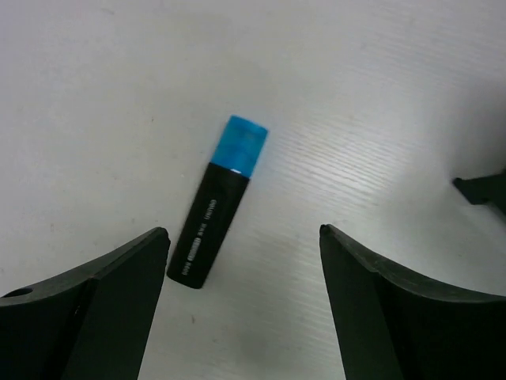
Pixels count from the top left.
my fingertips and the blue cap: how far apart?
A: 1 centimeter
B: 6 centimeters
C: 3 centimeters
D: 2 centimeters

B

